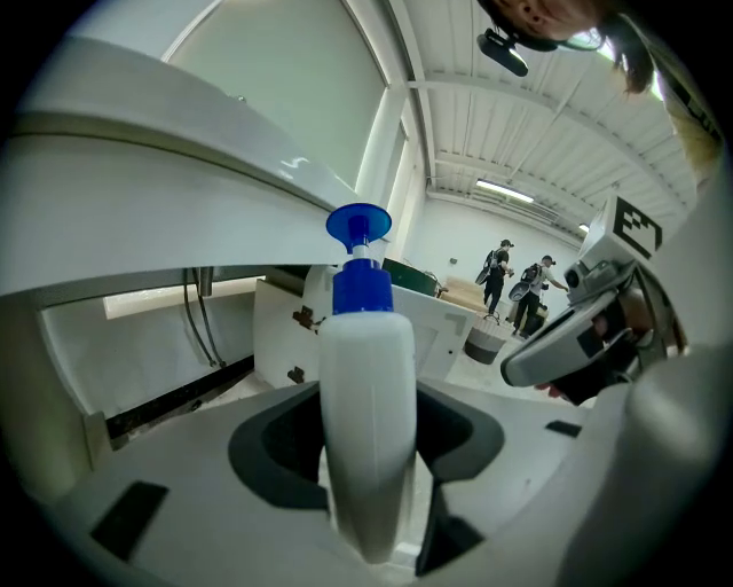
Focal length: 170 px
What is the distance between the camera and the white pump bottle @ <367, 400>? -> It's 7.2cm away.
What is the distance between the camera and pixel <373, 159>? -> It's 141.2cm away.
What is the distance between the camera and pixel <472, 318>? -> It's 26.0cm away.
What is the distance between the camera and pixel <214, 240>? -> It's 12.3cm away.
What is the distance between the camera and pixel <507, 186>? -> It's 245.4cm away.
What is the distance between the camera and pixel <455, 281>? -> It's 227.4cm away.
